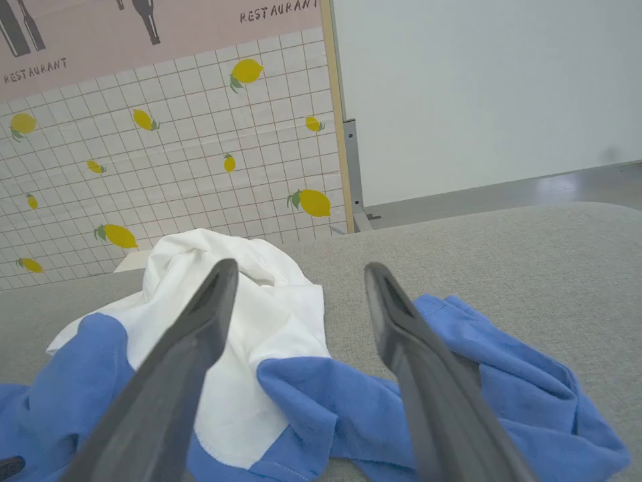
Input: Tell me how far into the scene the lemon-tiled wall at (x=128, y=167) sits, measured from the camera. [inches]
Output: About 33.4in
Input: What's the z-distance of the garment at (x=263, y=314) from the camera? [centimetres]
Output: About 26.0cm
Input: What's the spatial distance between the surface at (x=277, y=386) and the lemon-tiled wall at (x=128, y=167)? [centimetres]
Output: About 87.0cm
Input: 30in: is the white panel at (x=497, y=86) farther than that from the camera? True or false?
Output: True
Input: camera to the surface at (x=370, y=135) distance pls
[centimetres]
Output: About 104.3cm
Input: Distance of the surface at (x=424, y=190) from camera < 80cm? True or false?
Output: False
